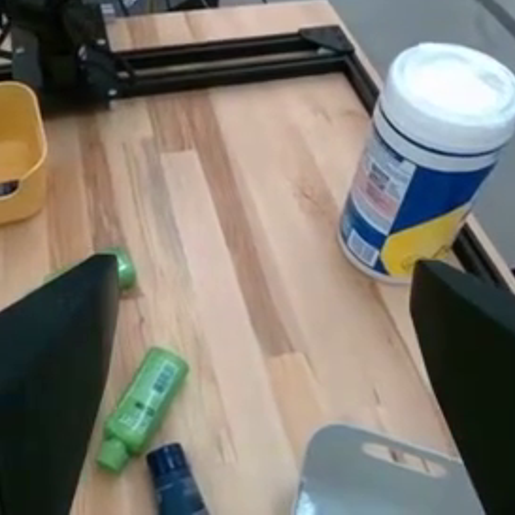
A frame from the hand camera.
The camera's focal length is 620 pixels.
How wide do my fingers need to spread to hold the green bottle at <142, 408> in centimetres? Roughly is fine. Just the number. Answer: 4
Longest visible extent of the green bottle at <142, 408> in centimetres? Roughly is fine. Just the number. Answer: 10
